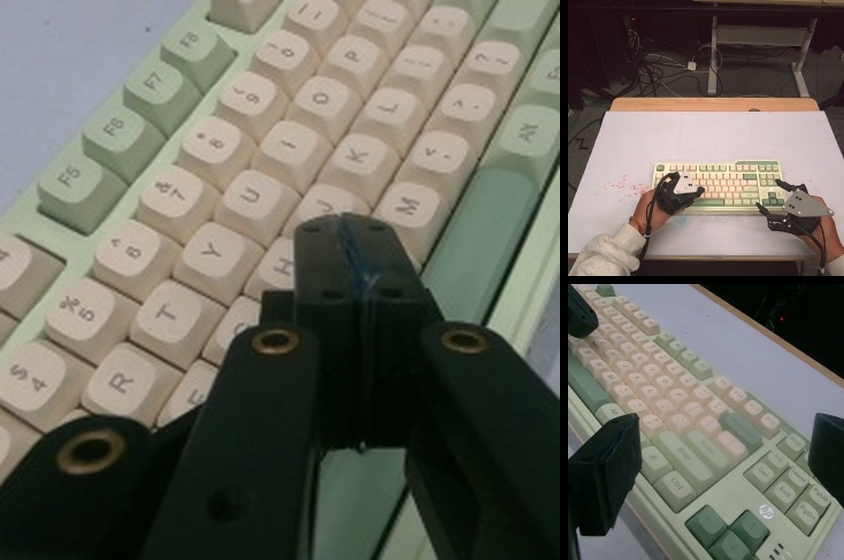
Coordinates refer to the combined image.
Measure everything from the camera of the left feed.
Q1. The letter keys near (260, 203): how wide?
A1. The true width of the letter keys near (260, 203) is 1.7 centimetres.

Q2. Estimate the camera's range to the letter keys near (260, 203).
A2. In camera coordinates, the letter keys near (260, 203) has a depth of 13.9 centimetres.

